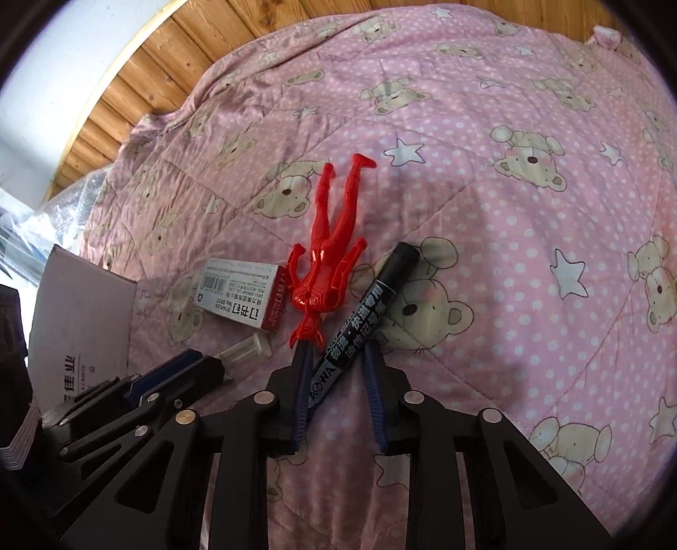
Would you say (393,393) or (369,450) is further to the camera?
(369,450)

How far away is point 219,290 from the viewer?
0.157 metres

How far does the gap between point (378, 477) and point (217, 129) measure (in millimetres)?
391

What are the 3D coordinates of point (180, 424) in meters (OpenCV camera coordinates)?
(-0.048, 0.045, 0.061)

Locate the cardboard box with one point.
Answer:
[80,305]

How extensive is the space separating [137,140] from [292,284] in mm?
555

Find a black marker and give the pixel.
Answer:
(368,305)

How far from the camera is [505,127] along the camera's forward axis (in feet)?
0.438

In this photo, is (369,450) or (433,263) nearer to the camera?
(369,450)

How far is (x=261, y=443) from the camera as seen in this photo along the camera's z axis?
6.3 centimetres

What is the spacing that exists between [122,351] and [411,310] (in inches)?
11.27

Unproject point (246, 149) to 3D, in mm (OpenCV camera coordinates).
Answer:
(-93, -137, 237)

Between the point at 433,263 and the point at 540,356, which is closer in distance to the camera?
the point at 540,356

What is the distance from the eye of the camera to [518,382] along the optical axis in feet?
0.297

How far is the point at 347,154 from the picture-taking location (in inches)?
6.85

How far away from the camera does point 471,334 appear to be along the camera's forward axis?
0.107 m

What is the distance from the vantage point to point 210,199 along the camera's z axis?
228 mm

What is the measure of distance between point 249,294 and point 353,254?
64 mm

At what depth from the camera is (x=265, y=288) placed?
5.62 inches
